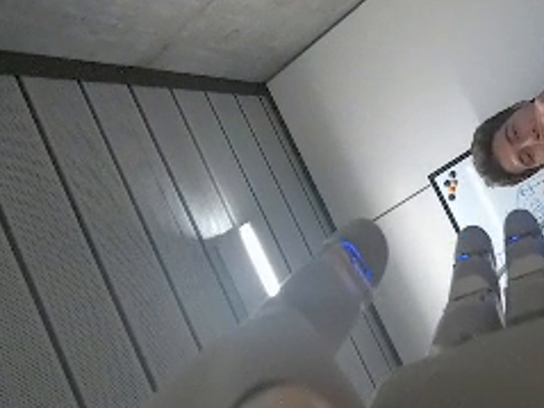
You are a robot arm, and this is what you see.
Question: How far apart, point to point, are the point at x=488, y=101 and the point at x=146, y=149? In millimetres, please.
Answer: Somewhere around 1407 mm.

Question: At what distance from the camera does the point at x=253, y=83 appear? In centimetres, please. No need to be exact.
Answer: 270 cm.

